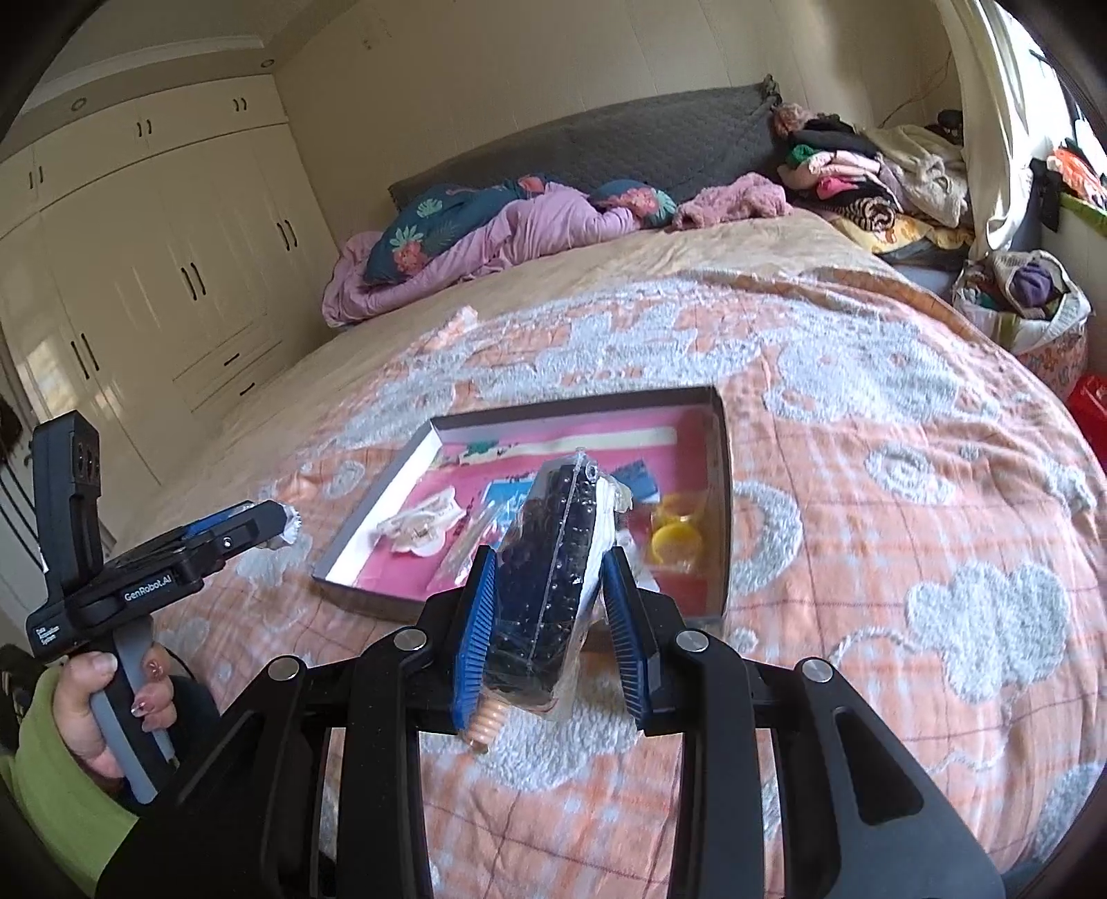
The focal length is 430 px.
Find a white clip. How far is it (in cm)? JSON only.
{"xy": [418, 529], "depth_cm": 32.9}
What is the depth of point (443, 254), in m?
1.464
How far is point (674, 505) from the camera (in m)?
0.285
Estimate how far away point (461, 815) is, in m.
0.164
